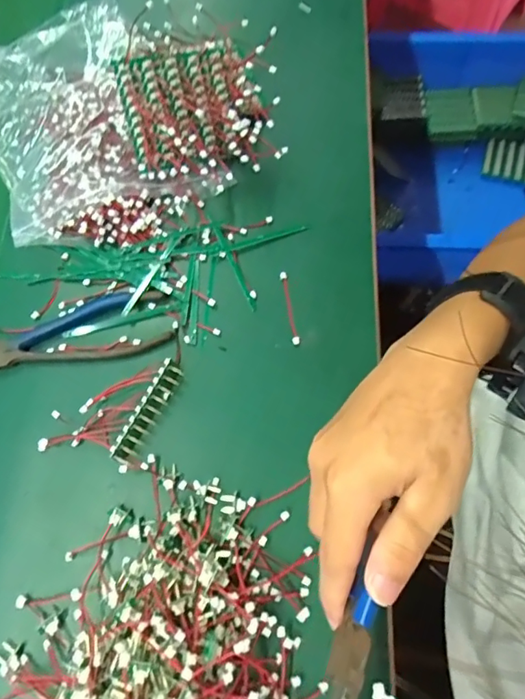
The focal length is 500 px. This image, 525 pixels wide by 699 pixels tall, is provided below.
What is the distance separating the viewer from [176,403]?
0.357 m

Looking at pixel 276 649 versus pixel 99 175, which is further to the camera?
pixel 99 175

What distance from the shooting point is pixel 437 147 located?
2.758 ft

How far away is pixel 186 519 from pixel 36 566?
10.0 cm

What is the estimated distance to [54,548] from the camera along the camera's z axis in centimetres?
34.2

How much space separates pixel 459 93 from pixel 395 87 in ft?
0.405

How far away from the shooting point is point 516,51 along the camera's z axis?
0.822 meters

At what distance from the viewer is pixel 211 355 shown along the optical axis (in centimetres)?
36.8

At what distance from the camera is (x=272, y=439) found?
353mm

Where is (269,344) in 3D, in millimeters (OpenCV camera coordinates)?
(6, -4, 369)

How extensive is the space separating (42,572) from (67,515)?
35 millimetres

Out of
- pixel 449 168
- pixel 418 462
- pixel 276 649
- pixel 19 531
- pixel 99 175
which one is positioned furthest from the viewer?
pixel 449 168

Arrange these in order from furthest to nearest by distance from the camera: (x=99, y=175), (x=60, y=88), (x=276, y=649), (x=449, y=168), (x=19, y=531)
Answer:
(x=449, y=168)
(x=60, y=88)
(x=99, y=175)
(x=19, y=531)
(x=276, y=649)

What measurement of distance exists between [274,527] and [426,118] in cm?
76.3

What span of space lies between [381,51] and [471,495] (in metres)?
0.734

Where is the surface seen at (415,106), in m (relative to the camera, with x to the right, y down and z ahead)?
(0.262, -0.419, 0.818)

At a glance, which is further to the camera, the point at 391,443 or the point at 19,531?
the point at 19,531

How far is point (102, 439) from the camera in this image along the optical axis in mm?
349

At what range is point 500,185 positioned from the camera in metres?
0.841

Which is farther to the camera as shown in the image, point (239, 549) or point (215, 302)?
point (215, 302)

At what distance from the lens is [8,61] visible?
449 mm

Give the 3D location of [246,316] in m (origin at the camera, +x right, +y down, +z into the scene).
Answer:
(-0.012, -0.026, 0.377)

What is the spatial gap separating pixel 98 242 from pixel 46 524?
0.203 metres
